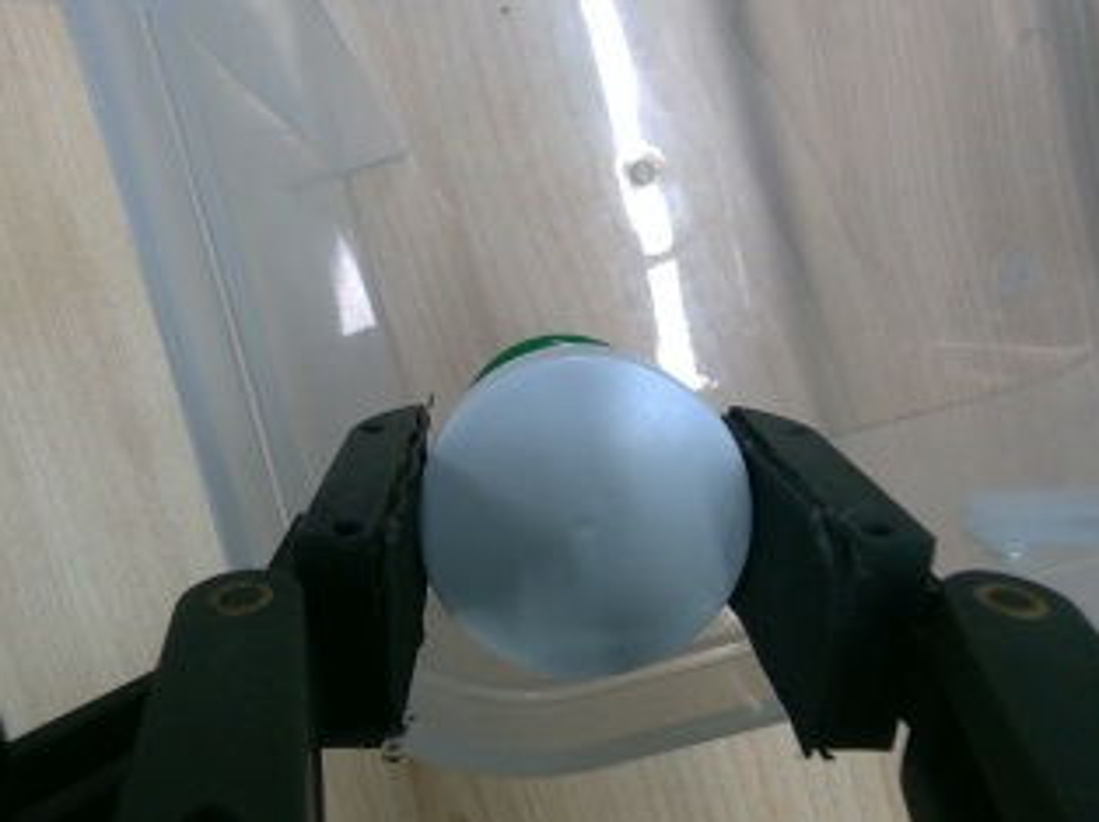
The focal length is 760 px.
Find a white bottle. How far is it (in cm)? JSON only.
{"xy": [582, 533], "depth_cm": 8.5}
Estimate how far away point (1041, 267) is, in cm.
18.1
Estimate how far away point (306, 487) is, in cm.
18.8
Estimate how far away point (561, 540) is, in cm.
8.5
